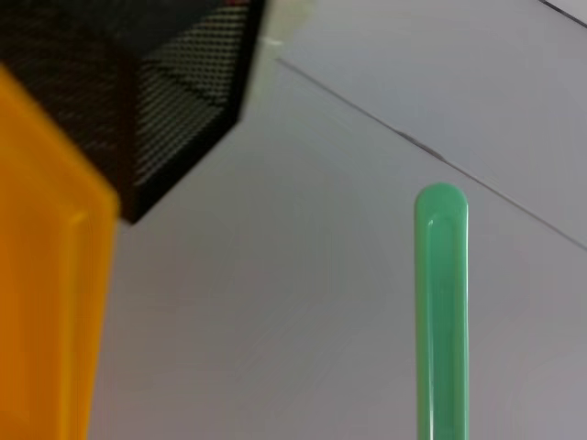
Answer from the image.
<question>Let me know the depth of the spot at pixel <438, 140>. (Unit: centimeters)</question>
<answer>54.0</answer>
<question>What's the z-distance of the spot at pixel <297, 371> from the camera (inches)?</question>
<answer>14.4</answer>
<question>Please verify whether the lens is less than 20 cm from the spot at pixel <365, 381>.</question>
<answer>No</answer>
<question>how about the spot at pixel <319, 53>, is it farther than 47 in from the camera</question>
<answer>No</answer>
